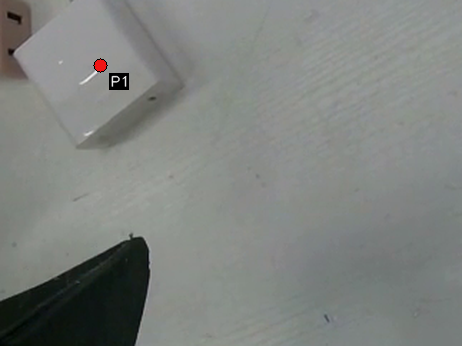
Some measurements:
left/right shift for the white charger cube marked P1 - Left 9.6 cm
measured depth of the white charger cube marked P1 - 25.5 cm
